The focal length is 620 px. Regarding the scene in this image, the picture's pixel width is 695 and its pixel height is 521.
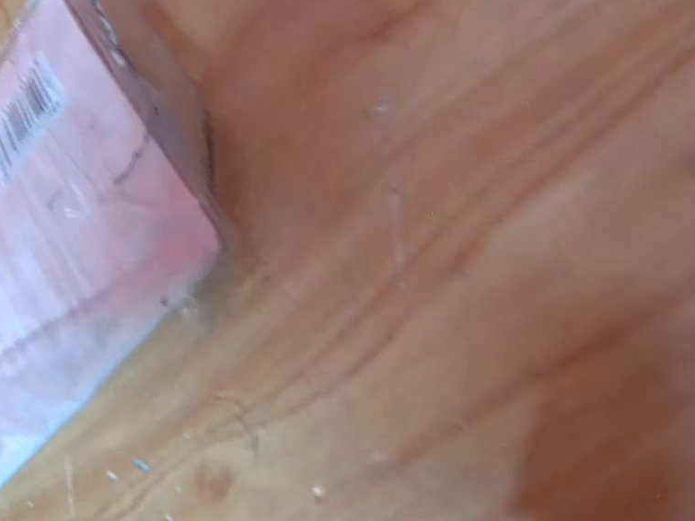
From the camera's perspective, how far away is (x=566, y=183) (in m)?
0.112

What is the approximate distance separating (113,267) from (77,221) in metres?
0.014

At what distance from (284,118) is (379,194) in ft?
0.083

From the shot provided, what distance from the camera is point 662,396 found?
109 millimetres

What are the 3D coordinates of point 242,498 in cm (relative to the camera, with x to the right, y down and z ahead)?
(-2.4, 4.8, 13.4)

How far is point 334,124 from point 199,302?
0.047 m

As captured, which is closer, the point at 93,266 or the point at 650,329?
the point at 650,329

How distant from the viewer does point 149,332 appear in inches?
5.41

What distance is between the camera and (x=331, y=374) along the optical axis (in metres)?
0.126

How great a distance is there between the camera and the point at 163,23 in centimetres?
13.7

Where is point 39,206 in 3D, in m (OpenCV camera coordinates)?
(-0.076, -0.012, 0.139)

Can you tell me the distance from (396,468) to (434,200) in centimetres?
4.7

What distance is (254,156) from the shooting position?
130 millimetres

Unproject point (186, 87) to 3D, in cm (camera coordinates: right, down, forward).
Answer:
(-3.7, -3.6, 13.4)

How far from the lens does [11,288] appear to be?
142 mm

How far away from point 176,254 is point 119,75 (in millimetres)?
40

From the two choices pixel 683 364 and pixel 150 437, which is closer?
pixel 683 364

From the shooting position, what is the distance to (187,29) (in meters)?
0.135

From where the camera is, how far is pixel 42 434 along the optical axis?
148mm

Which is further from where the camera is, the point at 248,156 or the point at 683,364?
the point at 248,156

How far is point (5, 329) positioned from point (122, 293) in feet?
0.122
